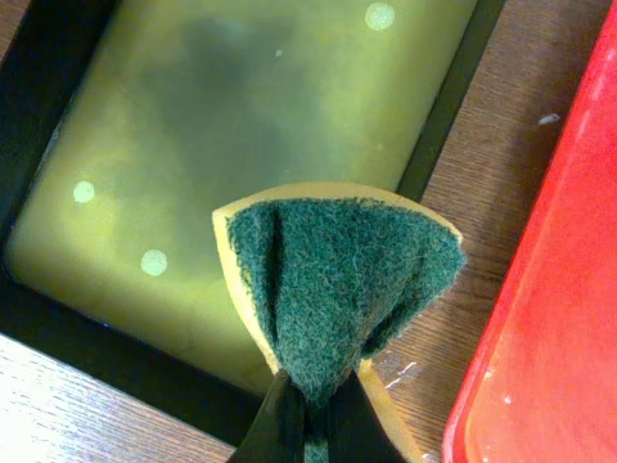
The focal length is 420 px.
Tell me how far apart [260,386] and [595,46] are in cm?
23.8

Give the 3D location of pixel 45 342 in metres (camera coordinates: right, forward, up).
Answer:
(-0.113, 0.181, -0.048)

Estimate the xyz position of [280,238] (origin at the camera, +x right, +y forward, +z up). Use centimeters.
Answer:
(-0.5, 8.0, -0.1)

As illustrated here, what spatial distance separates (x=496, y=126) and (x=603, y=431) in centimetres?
15.6

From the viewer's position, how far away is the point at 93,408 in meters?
0.21

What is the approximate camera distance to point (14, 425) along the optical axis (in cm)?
21.7

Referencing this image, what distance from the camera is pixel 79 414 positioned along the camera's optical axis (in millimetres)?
214

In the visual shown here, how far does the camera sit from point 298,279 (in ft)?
0.26

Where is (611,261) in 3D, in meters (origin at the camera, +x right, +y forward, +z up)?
(0.147, 0.197, -0.015)

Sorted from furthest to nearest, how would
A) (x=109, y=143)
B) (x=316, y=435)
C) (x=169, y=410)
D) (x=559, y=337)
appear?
1. (x=109, y=143)
2. (x=559, y=337)
3. (x=169, y=410)
4. (x=316, y=435)

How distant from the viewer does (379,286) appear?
0.08 meters

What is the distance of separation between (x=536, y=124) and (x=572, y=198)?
0.04 metres

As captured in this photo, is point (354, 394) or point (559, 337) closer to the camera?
point (354, 394)

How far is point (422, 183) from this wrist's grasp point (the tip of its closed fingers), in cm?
10.8

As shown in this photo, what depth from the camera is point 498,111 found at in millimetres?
207

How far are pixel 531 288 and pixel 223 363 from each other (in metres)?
0.15

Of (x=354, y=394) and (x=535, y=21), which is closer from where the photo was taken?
(x=354, y=394)

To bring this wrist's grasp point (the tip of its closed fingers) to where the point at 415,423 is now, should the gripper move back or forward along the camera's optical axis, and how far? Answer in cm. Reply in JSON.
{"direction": "forward", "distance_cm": 10.7}

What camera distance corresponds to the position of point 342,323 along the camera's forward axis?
3.00 inches

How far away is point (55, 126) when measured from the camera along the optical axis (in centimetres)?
21.8

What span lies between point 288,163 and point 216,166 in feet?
0.12

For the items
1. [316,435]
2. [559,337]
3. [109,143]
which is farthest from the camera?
[109,143]

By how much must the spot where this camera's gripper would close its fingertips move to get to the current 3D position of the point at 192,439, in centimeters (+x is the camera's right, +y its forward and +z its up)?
(-6.0, 11.4, -7.0)

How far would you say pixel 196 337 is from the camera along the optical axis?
208 millimetres

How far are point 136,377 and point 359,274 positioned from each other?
15.0 cm

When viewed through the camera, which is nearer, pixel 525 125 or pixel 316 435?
pixel 316 435

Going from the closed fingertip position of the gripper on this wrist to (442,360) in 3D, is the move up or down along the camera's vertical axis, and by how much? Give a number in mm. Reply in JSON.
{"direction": "down", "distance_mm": 30}
